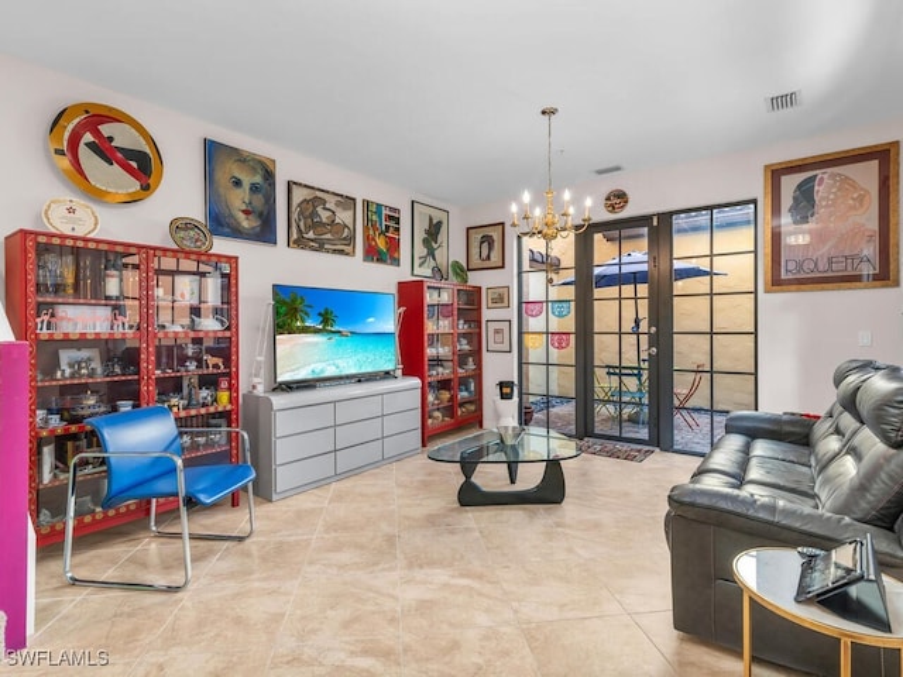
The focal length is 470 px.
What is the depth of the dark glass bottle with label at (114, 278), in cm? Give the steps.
Edge pixels: (113, 253), (113, 299)
Physical span ≈ 27.4 cm
Apparent span = 299 − 253 = 46 px
Depth = focal length × physical span / apparent span = 470 × 27.4 / 46 = 280.0 cm
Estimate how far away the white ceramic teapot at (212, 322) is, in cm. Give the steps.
Edge pixels: (193, 324), (228, 322)
Physical span ≈ 24.6 cm
Apparent span = √((228 − 193)² + (324 − 322)²) = 35 px
Depth = focal length × physical span / apparent span = 470 × 24.6 / 35 = 330.3 cm
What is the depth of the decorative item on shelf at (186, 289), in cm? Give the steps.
Edge pixels: (187, 274), (188, 303)
Physical span ≈ 19.4 cm
Apparent span = √((188 − 187)² + (303 − 274)²) = 29 px
Depth = focal length × physical span / apparent span = 470 × 19.4 / 29 = 314.4 cm
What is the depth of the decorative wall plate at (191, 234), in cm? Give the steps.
Edge pixels: (169, 234), (211, 234)
Physical span ≈ 29.7 cm
Apparent span = 211 − 169 = 42 px
Depth = focal length × physical span / apparent span = 470 × 29.7 / 42 = 332.4 cm
